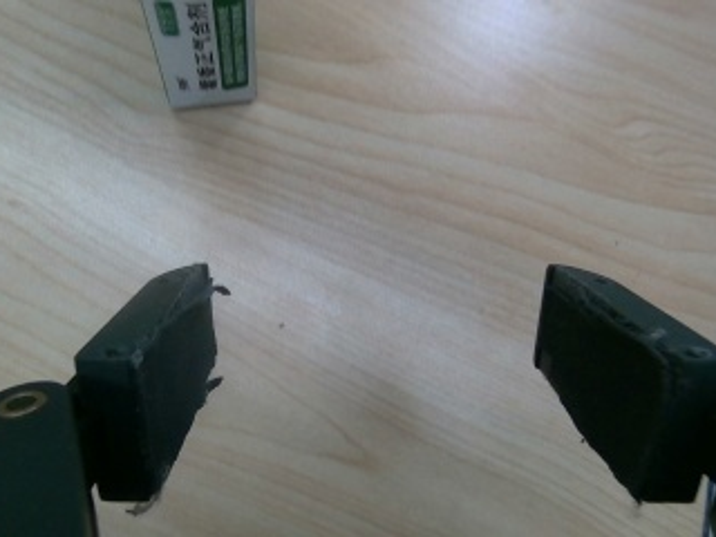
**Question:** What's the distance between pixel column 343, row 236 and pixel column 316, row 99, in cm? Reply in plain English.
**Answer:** I get 5.1 centimetres.

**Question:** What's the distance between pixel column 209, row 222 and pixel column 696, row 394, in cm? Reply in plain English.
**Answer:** I get 12.3 centimetres.

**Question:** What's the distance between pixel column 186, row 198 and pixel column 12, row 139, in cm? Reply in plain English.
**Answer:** I get 5.4 centimetres.

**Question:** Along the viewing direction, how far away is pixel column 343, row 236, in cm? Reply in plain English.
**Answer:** Approximately 15.2 centimetres.

